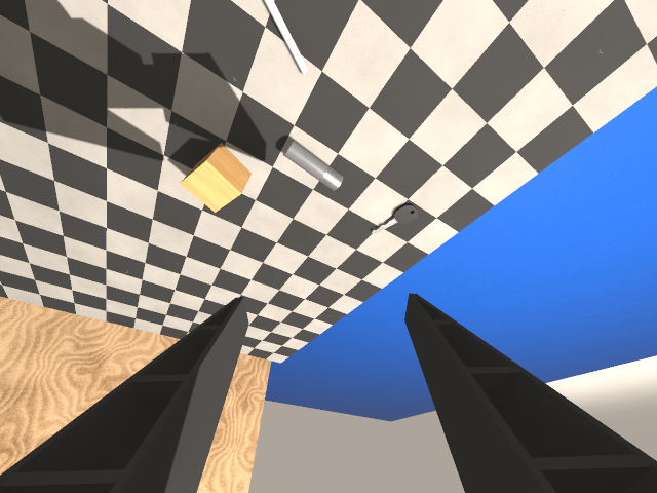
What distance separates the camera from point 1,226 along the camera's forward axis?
25.4 centimetres

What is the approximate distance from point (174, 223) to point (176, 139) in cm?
9.3

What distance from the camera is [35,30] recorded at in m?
0.15

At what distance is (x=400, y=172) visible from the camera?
207mm

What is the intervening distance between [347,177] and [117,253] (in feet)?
0.91

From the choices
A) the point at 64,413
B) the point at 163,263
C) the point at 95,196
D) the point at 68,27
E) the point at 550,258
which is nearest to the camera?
the point at 68,27

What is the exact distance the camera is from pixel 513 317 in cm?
216.2

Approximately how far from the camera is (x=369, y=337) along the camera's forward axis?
245.8cm

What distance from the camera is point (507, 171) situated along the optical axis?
0.20 m

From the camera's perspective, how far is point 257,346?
0.45 m

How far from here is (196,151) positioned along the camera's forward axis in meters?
0.20

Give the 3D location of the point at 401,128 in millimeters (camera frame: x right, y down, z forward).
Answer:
(55, -88, 182)

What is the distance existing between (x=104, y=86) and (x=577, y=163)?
5.577ft

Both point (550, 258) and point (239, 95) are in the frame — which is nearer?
point (239, 95)

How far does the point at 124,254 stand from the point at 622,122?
1.75 meters

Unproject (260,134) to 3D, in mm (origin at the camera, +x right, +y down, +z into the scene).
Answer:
(-52, -86, 186)

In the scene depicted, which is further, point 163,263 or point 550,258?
point 550,258
